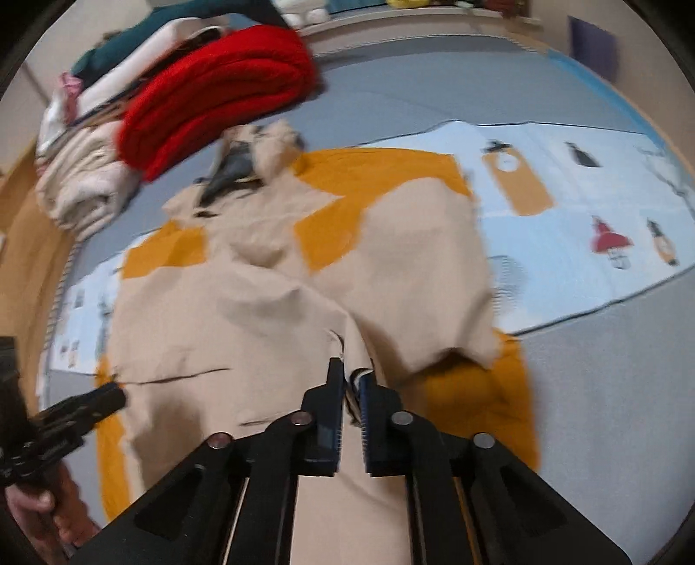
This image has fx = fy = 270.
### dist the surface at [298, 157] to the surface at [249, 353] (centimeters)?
26.7

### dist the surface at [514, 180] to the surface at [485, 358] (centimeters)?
22.6

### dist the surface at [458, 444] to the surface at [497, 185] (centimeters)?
29.9

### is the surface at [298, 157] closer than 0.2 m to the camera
No.

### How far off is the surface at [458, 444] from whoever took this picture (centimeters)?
6.8

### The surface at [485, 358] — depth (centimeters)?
18.1

